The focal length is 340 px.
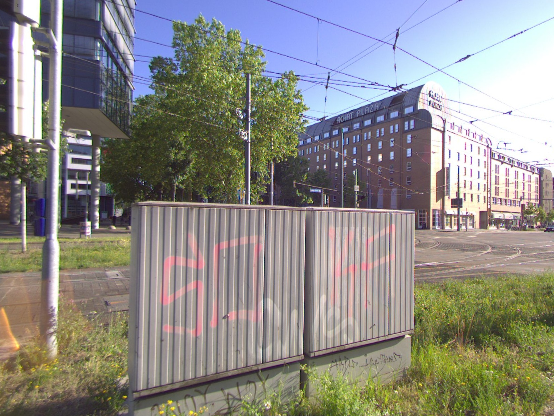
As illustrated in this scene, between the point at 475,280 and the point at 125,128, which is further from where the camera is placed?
the point at 125,128

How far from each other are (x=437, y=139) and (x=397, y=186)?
1182 cm

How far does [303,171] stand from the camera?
57.2m

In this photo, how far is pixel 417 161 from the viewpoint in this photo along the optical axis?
67342 mm

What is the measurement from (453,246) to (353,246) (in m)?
19.3

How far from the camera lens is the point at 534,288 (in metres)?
6.96

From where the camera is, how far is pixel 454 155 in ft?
236

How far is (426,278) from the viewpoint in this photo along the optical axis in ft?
29.3

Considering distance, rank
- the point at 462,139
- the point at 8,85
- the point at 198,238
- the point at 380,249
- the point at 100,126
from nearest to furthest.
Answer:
the point at 198,238
the point at 380,249
the point at 8,85
the point at 100,126
the point at 462,139

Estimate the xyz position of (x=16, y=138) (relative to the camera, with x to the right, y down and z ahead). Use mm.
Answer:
(-2627, -676, 3584)

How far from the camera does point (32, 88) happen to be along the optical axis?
4.17 metres

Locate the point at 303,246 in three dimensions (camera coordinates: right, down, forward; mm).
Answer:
(206, 275, 2544)

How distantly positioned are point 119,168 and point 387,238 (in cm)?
5409

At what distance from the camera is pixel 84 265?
10834 mm

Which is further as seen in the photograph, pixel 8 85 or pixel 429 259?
pixel 429 259

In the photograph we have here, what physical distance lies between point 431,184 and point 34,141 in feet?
230

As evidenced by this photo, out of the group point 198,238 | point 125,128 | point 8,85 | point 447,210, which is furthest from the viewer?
point 447,210

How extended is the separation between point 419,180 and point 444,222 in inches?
432

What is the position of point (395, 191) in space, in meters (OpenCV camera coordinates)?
(25.35, -3.45, 71.56)

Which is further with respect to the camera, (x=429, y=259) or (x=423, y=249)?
(x=423, y=249)

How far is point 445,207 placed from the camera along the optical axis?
226 feet

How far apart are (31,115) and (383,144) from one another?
76577 mm

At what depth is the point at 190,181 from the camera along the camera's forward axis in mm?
47296
